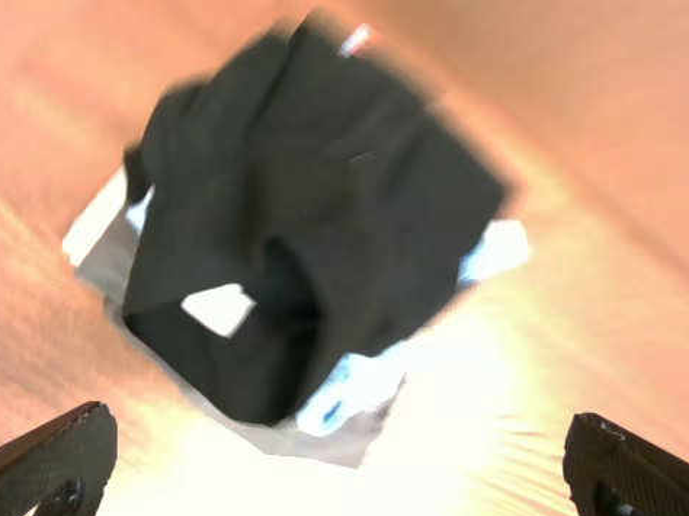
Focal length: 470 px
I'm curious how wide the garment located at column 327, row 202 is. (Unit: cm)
21.2 cm

